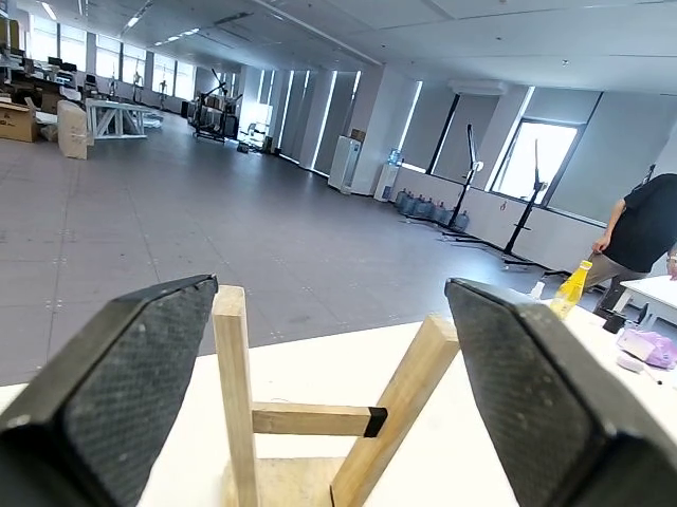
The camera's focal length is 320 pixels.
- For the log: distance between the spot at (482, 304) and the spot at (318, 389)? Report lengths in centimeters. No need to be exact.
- About 45 centimeters, straight-line.
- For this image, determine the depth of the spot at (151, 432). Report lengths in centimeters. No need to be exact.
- Close to 7 centimeters.
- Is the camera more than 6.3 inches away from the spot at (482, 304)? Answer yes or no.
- no
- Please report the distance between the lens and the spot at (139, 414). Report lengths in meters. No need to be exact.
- 0.06 meters or so.
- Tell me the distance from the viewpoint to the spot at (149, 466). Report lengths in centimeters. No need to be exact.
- The camera is 7 centimeters from the spot at (149, 466).
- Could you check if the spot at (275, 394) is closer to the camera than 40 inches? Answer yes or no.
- yes
